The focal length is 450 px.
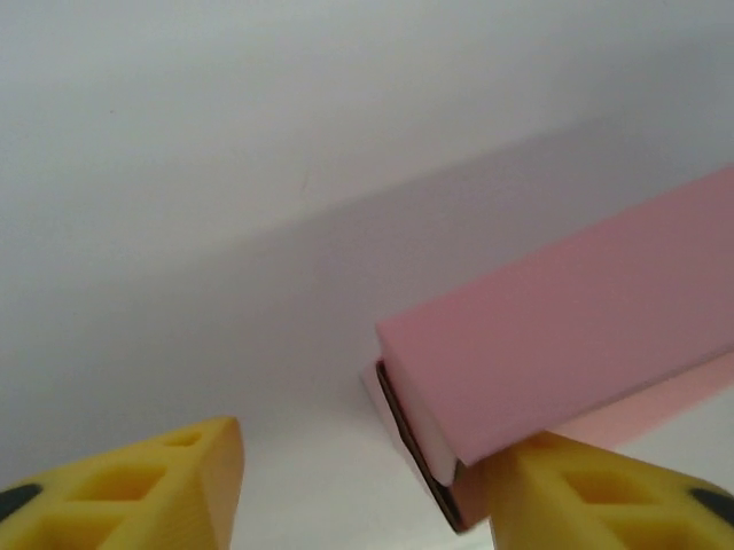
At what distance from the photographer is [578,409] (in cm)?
7.9

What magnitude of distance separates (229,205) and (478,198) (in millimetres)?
116

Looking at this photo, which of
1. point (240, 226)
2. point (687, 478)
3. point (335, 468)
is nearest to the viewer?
point (687, 478)

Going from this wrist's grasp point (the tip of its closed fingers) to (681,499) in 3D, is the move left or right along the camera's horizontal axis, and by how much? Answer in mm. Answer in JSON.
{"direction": "right", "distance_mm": 42}

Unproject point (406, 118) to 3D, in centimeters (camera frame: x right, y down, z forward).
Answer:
(2.1, -7.6, 21.9)

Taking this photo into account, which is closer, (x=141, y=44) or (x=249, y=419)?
(x=249, y=419)

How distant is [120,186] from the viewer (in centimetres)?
20.6

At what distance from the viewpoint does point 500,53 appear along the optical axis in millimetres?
229

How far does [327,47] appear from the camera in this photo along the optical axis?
0.742 feet

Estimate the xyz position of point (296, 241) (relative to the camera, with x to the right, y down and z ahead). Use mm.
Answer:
(-30, -15, 203)

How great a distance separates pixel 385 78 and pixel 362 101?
1.7 centimetres

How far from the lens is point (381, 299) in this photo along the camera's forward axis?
0.652ft

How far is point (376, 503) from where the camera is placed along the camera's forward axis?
0.18m

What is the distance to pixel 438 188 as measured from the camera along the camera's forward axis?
211 mm

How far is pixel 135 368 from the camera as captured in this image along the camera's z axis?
188 mm

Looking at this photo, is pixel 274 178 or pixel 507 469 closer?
pixel 507 469

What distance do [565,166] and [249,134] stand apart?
0.15 metres

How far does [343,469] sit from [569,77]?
0.22 metres

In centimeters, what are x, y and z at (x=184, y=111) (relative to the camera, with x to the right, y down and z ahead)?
(-8.6, -7.9, 21.5)

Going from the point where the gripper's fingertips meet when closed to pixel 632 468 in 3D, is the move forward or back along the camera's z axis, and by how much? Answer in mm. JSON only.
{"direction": "back", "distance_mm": 23}

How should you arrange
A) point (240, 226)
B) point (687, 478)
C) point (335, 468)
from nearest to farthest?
point (687, 478) < point (335, 468) < point (240, 226)

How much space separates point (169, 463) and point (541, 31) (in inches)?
10.15

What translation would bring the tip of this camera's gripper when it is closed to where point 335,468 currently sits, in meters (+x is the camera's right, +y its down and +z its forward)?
(-0.013, 0.044, 0.088)

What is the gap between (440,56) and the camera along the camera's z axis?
0.746 feet

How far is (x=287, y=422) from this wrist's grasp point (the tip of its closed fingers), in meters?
0.10

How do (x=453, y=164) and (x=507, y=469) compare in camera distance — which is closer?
(x=507, y=469)

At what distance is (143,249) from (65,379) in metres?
0.06
